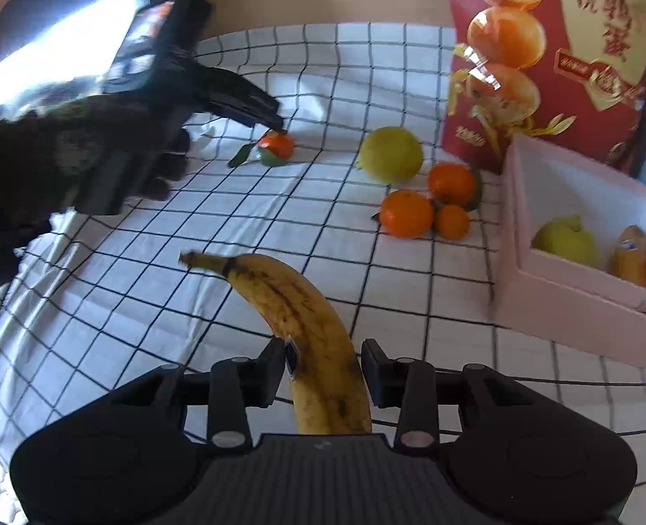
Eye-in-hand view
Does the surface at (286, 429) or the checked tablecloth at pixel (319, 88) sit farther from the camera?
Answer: checked tablecloth at pixel (319, 88)
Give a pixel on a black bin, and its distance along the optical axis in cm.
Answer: No black bin visible
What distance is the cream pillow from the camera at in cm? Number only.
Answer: No cream pillow visible
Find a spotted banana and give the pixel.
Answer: (307, 320)
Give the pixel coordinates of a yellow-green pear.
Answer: (390, 155)
